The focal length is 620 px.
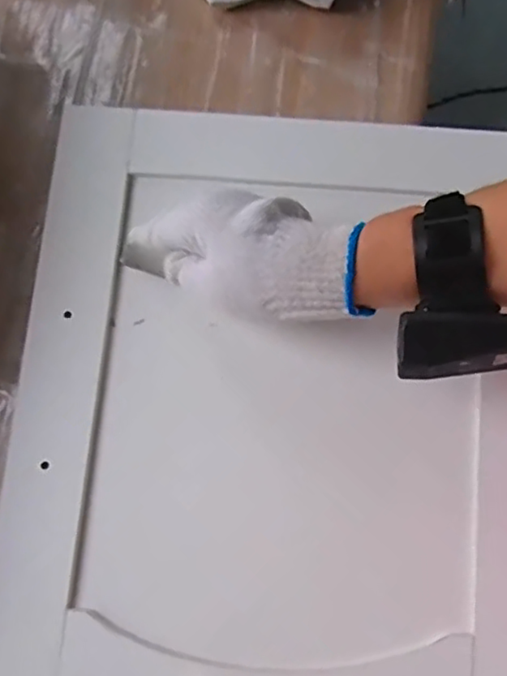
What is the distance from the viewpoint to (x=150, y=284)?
1.385ft

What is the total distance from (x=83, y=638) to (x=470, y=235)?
0.312 metres

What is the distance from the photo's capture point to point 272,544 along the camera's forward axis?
14.80 inches

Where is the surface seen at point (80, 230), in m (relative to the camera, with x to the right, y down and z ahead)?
(-0.110, -0.067, 0.442)

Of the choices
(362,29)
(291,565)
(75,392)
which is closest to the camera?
(291,565)

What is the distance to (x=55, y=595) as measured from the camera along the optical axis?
0.372m

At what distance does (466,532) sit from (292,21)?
38.3cm

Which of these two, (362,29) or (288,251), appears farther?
(362,29)

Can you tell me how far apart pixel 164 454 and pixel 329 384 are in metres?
0.111

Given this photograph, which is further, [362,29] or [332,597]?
[362,29]

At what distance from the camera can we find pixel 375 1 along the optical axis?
0.477 metres

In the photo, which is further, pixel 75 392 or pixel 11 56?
pixel 11 56

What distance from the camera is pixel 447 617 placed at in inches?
13.32

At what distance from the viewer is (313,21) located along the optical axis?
0.481 meters

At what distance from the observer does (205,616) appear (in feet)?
1.184

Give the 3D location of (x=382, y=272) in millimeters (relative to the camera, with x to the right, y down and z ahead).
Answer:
(71, -35, 338)

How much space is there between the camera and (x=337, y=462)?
0.382 m

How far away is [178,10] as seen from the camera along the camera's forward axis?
0.498m

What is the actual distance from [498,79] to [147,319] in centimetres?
142.6

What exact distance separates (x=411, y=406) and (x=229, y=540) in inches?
5.48

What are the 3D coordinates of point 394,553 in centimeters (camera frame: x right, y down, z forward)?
(8.6, 13.3, 36.1)

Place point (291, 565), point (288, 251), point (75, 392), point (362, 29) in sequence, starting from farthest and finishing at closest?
point (362, 29) > point (75, 392) > point (291, 565) > point (288, 251)

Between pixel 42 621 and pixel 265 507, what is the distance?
0.470ft
